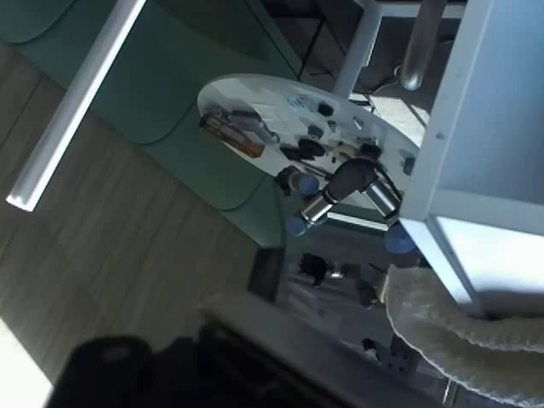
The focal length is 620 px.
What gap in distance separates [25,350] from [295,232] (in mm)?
1574

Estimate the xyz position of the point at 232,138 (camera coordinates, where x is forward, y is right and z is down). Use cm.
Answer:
(258.6, -15.7, -27.0)

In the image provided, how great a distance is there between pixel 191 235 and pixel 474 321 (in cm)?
335.0

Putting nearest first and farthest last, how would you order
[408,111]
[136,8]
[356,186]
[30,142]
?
[136,8] → [356,186] → [30,142] → [408,111]

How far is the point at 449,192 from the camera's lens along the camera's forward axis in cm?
17.9

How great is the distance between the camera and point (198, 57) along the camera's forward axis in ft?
9.026

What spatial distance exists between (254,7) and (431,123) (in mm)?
2564

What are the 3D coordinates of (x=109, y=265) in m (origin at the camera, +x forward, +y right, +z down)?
(3.110, -0.773, 0.293)

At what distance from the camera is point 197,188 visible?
3334 millimetres

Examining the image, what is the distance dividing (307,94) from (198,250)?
180.1 cm

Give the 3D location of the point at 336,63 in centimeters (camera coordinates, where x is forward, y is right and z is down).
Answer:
(317.7, 33.4, -72.4)

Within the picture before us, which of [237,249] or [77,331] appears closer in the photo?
[77,331]

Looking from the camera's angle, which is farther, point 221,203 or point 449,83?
point 221,203

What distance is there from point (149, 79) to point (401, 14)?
115.8cm

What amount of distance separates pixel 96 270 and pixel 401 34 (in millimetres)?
1820

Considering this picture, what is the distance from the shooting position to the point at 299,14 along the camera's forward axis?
2.937 meters

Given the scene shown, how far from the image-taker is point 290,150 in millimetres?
2496

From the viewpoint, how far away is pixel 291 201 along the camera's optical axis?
12.640 feet

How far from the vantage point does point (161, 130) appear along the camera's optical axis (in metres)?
2.921

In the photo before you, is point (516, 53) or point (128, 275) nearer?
point (516, 53)

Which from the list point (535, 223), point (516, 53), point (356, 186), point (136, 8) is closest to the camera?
point (535, 223)

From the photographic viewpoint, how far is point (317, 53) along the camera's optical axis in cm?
313.6

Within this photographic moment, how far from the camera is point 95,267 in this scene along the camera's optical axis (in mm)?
3045
